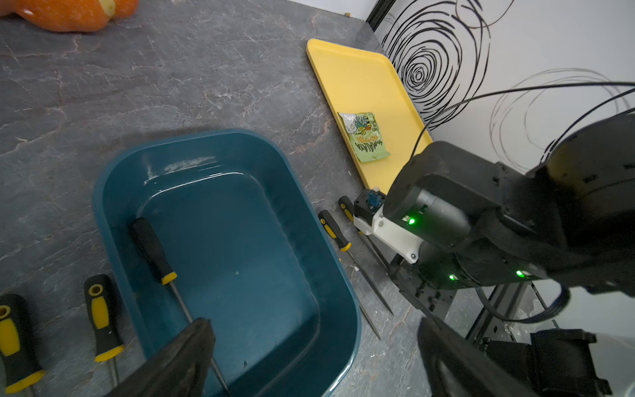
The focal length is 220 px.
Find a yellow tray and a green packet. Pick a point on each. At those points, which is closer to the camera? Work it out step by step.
Yellow tray: pixel (360, 83), depth: about 49.4 cm
Green packet: pixel (360, 124), depth: about 43.1 cm
Depths: 43.1 < 49.4
Closer to the camera: green packet
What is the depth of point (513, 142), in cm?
51.6
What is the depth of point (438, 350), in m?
0.08
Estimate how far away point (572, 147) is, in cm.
13.8
